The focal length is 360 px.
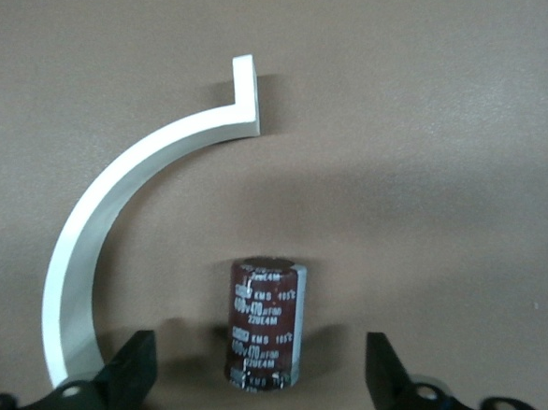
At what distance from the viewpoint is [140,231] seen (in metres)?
0.158

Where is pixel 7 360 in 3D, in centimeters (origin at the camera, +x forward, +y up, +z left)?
(16.0, -6.9, 11.8)

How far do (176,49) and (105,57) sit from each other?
0.030 m

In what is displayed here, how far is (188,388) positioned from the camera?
161 mm

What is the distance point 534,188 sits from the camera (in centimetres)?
16.0

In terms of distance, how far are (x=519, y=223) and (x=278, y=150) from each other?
0.375ft

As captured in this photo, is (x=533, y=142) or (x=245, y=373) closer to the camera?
(x=245, y=373)

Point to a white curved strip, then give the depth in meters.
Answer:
[102, 221], 0.145 meters

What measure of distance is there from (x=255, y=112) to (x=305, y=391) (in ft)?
0.409

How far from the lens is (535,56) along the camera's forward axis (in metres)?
0.157

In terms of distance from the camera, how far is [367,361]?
0.145 m

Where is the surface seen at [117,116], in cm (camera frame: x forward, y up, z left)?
(15.6, 3.8, 6.6)

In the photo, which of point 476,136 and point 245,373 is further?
point 476,136

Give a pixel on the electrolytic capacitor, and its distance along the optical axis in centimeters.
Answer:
[267,324], 13.4 centimeters

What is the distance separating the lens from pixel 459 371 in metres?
0.163

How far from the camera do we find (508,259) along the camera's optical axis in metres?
0.161

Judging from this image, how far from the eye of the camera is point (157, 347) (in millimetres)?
160
